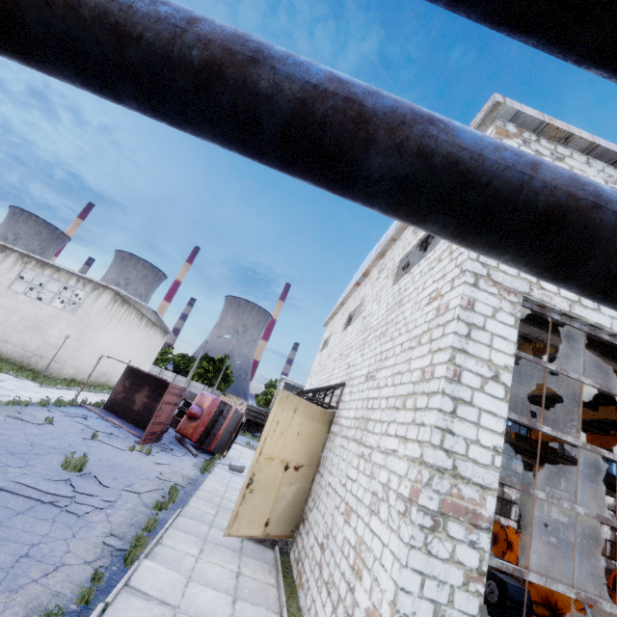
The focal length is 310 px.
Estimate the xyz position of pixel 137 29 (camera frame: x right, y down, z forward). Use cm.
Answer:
(-84, -136, 151)

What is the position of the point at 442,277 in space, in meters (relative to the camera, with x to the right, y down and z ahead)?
(2.76, -0.64, 6.34)

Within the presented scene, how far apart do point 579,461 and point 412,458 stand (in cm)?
2874

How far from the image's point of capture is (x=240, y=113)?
1593mm

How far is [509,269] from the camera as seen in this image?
5613mm

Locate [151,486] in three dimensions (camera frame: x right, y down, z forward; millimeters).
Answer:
(-5177, 5878, 10195)

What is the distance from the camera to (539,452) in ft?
73.7

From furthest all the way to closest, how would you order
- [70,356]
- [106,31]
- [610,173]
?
[70,356]
[610,173]
[106,31]

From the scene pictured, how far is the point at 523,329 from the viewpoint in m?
6.46

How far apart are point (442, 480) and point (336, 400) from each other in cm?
694

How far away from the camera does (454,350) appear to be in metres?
4.96

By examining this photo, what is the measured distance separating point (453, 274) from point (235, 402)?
3976 cm

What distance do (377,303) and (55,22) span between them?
10221mm

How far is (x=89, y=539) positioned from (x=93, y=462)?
5.03 m

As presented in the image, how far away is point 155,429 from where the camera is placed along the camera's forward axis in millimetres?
15727

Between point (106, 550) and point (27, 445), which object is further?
point (27, 445)

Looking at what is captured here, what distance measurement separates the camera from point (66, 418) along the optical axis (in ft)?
47.2

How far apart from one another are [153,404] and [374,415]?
619 inches

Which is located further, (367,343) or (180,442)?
(180,442)

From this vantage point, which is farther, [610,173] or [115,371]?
[115,371]

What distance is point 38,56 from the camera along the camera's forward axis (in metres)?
1.68

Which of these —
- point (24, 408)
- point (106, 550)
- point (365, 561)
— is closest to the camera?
point (365, 561)

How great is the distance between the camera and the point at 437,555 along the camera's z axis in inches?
159
